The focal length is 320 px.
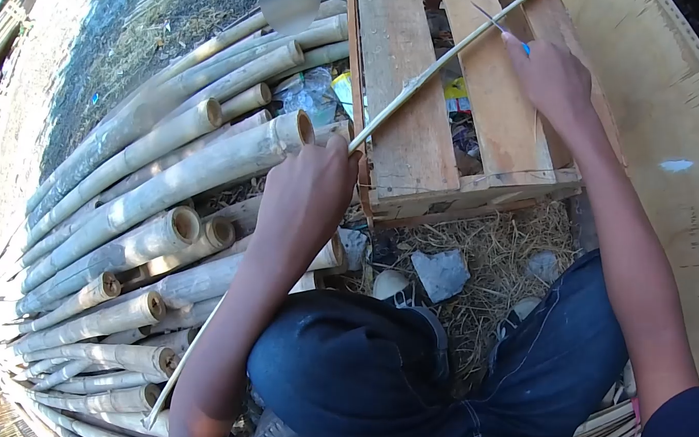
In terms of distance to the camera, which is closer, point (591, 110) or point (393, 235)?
point (591, 110)

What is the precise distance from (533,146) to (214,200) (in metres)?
0.858

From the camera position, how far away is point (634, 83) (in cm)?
43.1

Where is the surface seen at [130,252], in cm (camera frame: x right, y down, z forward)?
(-52.2, 6.2, 61.1)

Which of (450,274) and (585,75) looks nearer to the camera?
(585,75)

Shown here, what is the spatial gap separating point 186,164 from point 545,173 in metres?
0.602

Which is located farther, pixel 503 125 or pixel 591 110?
pixel 503 125

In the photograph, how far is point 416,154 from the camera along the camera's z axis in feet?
1.061

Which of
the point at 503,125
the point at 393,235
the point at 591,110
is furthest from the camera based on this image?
the point at 393,235

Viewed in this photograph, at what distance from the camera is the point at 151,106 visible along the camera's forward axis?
0.826 meters

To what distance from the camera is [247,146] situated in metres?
0.516

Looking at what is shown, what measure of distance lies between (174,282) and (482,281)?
68.7cm

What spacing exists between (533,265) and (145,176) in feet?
3.757

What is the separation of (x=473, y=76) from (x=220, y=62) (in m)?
0.727

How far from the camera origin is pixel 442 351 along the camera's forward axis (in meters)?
0.512

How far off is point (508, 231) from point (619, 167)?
1.266 ft

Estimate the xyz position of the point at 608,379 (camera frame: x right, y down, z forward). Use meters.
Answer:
(0.343, 0.219, 0.280)

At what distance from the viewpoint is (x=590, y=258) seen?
0.309 meters

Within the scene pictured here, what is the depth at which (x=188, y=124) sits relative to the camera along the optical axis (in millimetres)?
744

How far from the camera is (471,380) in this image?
641 millimetres

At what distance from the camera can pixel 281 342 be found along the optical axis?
0.248m

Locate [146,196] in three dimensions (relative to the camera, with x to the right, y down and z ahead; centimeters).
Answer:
(-45.3, -5.7, 59.4)

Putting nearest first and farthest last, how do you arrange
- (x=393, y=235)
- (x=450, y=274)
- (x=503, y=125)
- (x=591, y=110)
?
(x=591, y=110) → (x=503, y=125) → (x=450, y=274) → (x=393, y=235)
